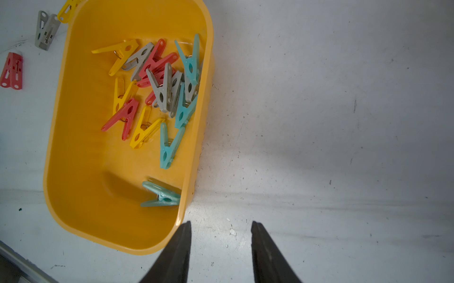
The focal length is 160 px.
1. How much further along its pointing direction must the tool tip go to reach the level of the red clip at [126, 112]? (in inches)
about 5.7 in
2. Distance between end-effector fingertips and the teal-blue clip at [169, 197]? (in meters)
about 0.126 m
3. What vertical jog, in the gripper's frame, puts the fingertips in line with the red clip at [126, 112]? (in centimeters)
up: 2.5 cm
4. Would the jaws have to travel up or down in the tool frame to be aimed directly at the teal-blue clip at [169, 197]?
down
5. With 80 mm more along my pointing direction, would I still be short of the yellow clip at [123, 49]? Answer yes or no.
yes
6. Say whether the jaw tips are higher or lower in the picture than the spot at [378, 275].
higher
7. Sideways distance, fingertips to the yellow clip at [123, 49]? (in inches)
left: 5.3 in
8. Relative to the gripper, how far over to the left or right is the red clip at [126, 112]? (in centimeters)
left: 13.0 cm
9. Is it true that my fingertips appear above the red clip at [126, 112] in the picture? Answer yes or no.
no
